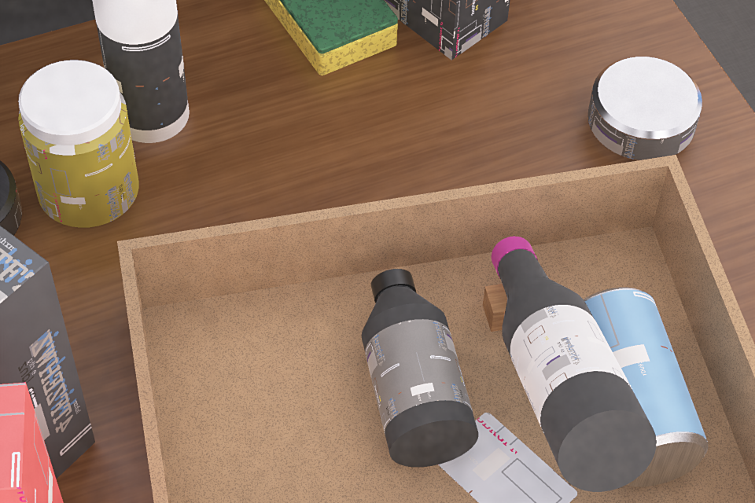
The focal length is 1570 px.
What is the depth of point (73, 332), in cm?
111.3
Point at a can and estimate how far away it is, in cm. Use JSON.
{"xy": [644, 108], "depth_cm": 120.1}
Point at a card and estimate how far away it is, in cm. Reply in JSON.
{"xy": [506, 469], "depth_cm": 105.1}
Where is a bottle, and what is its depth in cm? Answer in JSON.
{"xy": [571, 376], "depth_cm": 93.9}
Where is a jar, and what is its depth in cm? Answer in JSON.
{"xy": [78, 143], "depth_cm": 108.8}
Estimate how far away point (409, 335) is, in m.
1.041
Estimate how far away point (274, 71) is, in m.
1.263
